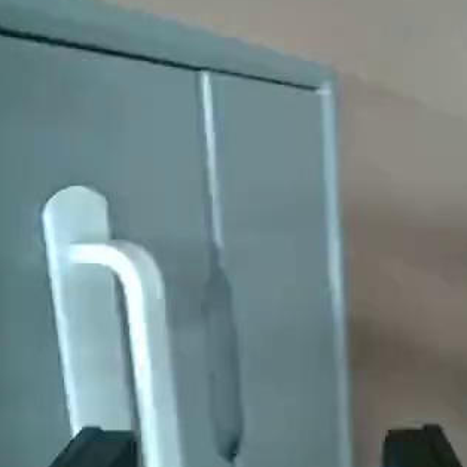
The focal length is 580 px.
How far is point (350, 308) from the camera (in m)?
0.450
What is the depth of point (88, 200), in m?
0.221
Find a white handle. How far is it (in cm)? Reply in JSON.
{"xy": [82, 252], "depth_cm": 21.0}
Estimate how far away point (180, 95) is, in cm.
27.3
